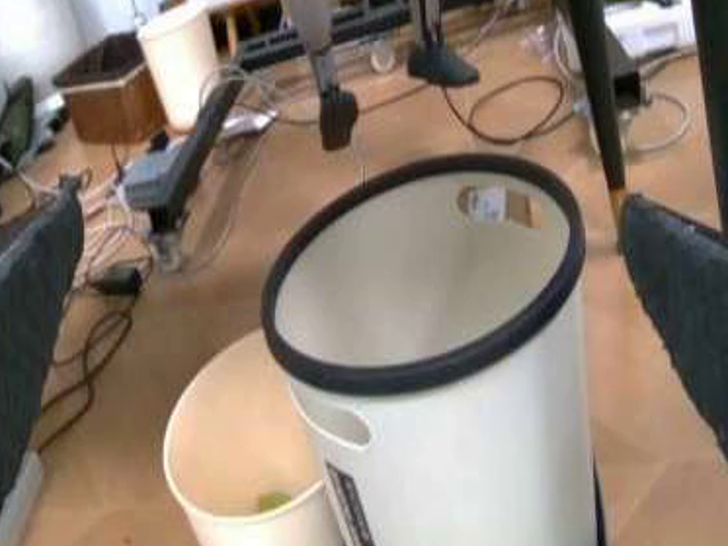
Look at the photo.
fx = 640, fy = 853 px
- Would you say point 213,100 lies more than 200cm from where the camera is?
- No
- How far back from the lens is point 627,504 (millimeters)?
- Depth: 792mm.
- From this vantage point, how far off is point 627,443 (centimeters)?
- 84.7cm, roughly.
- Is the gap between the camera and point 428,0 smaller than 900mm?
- No
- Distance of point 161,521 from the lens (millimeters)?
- Roughly 951mm from the viewpoint.
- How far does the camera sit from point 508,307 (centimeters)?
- 52.9cm from the camera.
